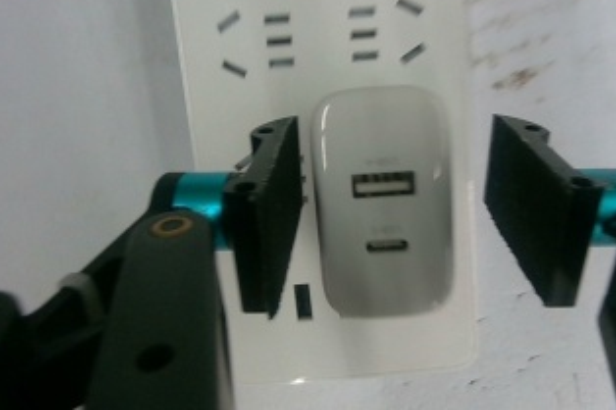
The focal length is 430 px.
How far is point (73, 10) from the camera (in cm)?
14.8
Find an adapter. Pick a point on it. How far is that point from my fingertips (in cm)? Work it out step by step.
Where the fingertips would meet: pixel (393, 206), depth ≈ 11.2 cm
Adapter: pixel (379, 128), depth ≈ 11.8 cm
Ahead = object depth − fingertip depth = 11.8 − 11.2 = 0.6 cm
Right of the fingertips ≈ -0.3 cm
Down from the fingertips ≈ -2.1 cm
Total distance = √(ahead² + right² + down²) = √(0.6² + (-0.3)² + (-2.1)²) = 2.2 cm
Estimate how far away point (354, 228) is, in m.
0.121
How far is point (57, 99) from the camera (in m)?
0.152
